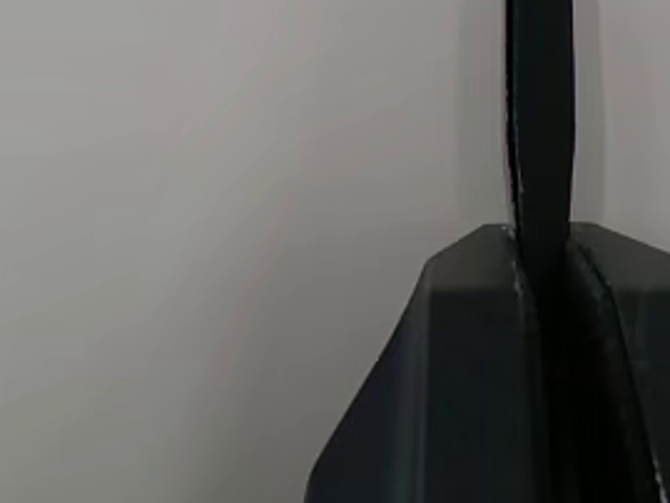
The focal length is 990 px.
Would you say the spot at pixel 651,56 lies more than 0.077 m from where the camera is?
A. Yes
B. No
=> A
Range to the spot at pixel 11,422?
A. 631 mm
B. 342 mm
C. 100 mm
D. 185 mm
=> C
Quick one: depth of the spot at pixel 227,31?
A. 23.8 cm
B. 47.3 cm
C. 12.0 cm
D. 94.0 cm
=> C
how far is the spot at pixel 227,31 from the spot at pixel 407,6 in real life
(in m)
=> 0.022 m
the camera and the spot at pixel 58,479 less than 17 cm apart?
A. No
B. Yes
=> B
